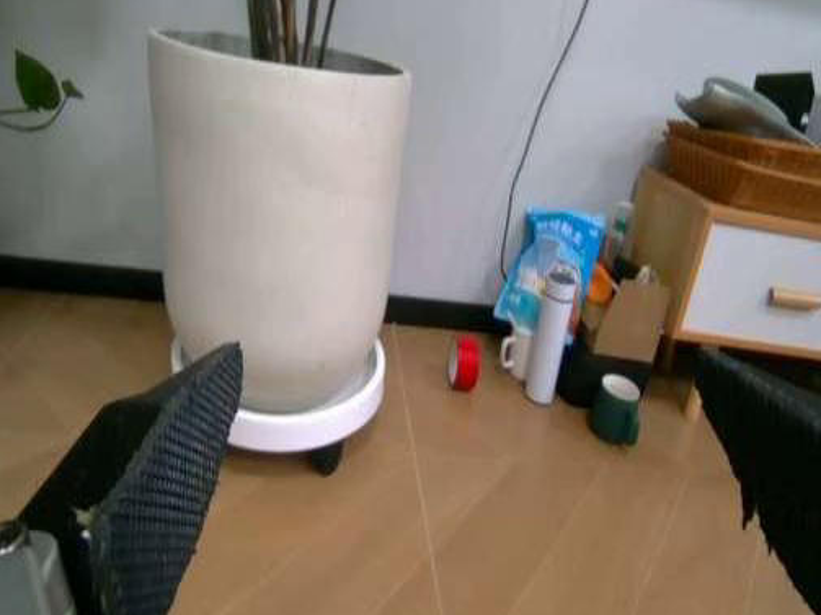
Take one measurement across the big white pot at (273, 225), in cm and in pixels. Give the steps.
True span ≈ 34.7 cm
Edges: (165, 213), (392, 239)
Span in pixels = sqrt((392 - 165)^2 + (239 - 213)^2) = 228 px
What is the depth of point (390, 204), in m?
0.844
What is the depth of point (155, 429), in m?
0.085
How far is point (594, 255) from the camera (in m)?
1.242
